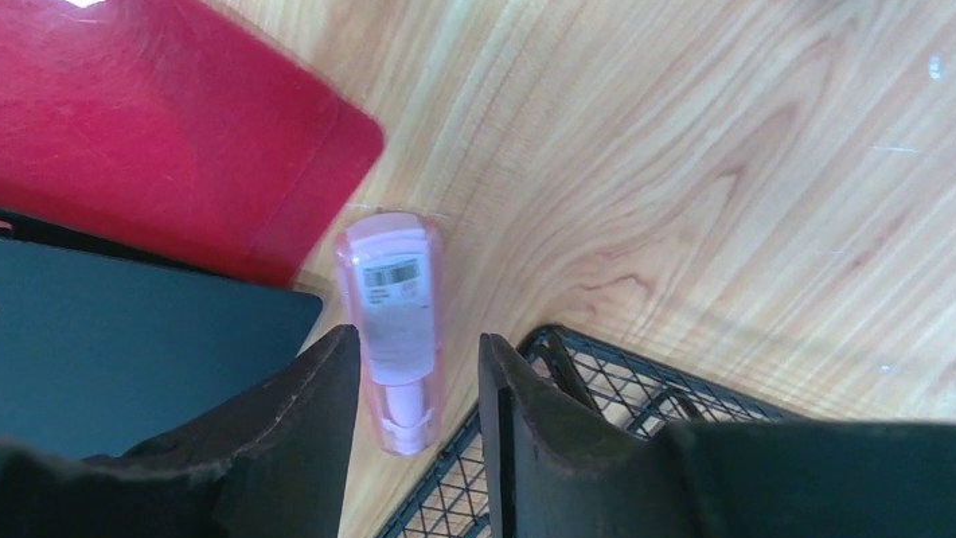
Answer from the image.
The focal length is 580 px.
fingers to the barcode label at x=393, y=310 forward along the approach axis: 0.6 centimetres
